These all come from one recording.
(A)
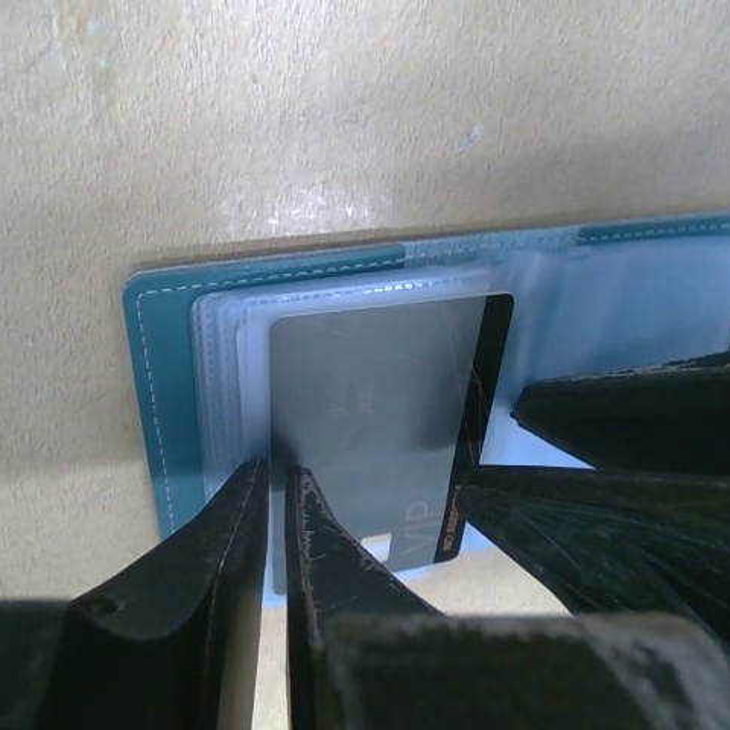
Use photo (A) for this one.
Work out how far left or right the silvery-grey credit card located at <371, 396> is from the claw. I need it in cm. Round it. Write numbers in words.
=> Right two centimetres
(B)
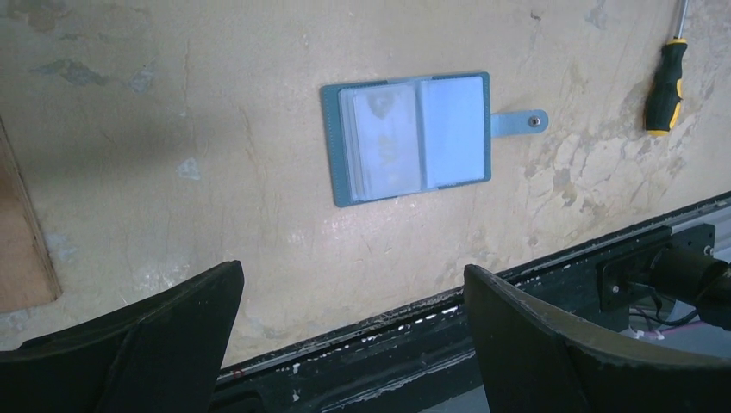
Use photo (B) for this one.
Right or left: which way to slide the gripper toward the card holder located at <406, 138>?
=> Right
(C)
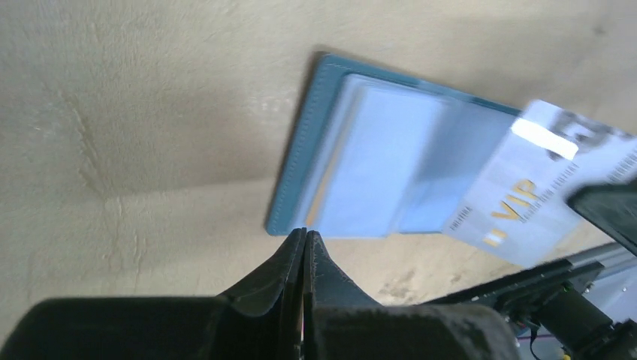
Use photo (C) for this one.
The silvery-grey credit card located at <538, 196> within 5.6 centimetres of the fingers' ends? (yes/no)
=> No
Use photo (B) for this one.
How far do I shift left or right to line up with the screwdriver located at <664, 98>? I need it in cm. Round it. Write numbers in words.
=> Right thirty-three centimetres
